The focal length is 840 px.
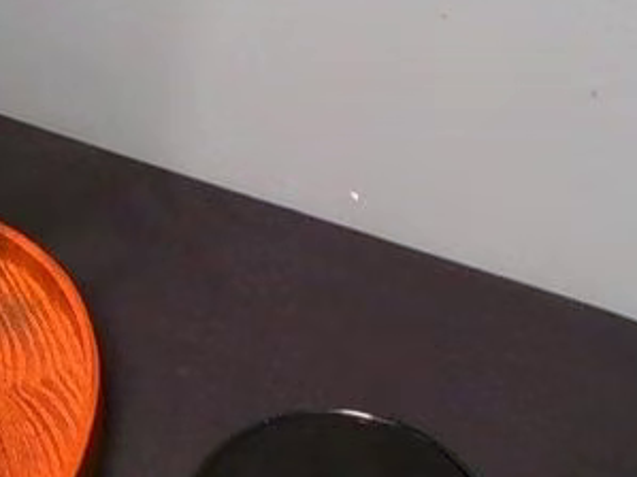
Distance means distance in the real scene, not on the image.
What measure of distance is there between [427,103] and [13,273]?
196 millimetres

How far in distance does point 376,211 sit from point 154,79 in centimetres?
14.5

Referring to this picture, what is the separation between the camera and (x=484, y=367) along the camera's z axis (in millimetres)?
323

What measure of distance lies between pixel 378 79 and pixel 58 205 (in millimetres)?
176

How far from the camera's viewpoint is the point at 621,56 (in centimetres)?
32.9

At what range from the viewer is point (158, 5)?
1.445 ft

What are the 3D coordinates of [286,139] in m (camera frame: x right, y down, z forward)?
(-0.016, -0.050, 0.428)

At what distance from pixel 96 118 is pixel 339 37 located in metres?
0.177

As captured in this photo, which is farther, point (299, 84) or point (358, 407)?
point (299, 84)

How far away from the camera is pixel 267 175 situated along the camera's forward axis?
0.444 metres

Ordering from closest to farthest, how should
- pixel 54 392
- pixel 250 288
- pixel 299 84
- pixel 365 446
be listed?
pixel 365 446, pixel 54 392, pixel 250 288, pixel 299 84

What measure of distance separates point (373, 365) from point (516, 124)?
0.402 ft

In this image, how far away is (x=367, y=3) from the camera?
377 mm

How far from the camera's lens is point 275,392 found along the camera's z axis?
0.993ft

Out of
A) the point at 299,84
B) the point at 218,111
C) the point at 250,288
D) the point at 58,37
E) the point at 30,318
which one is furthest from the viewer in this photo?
the point at 58,37

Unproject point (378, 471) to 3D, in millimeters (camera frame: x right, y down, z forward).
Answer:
(14, 56, 198)

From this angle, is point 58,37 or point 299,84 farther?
point 58,37

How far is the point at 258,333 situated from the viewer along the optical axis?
33.6 cm

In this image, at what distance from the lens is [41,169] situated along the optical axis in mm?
471

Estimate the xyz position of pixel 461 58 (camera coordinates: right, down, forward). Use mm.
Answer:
(61, -76, 364)

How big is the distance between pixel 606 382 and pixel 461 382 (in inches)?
2.21

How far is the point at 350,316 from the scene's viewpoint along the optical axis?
0.351 meters

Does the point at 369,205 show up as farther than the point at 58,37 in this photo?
No
